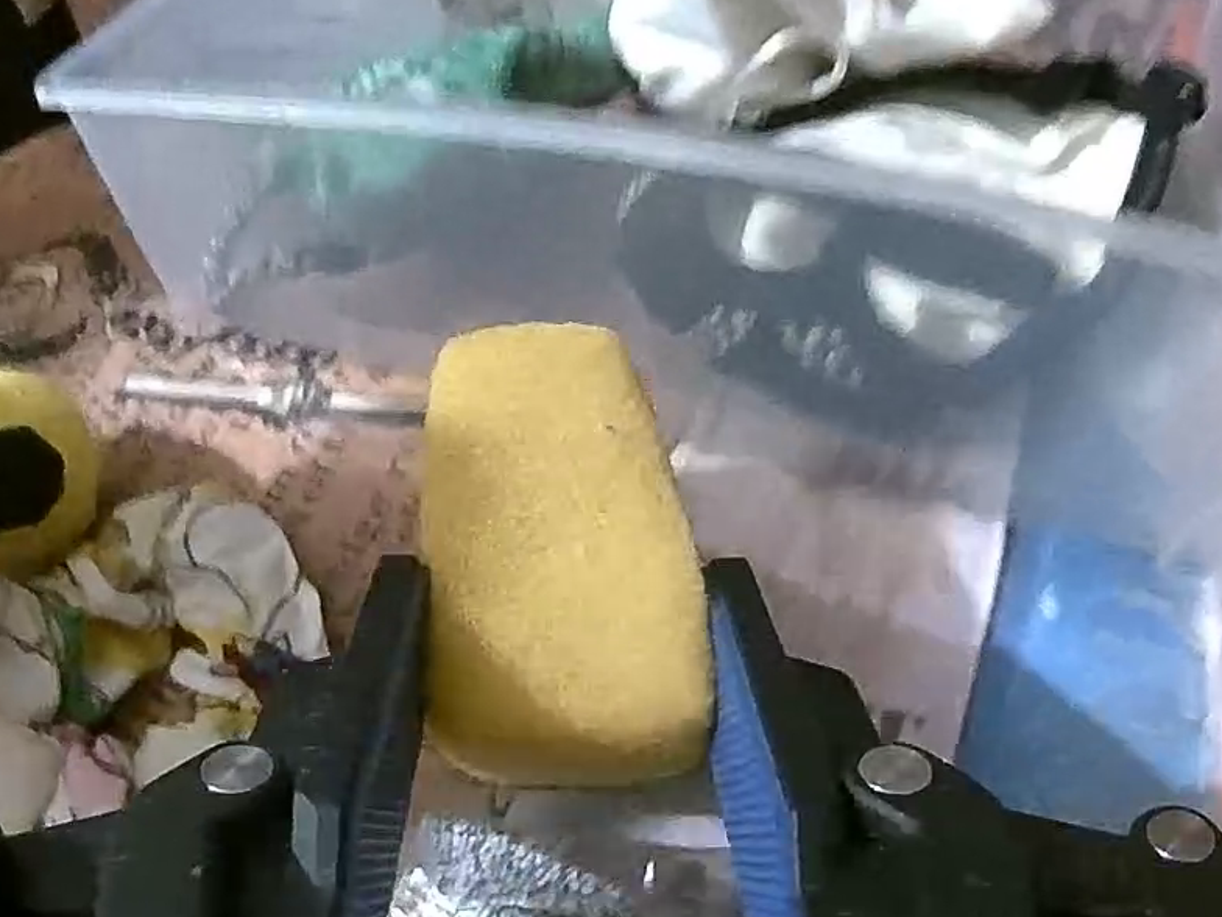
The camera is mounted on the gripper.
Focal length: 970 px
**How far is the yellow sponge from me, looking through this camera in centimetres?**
11.4

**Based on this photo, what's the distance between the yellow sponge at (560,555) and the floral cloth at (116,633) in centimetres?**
9.1

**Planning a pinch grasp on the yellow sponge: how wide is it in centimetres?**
3.4

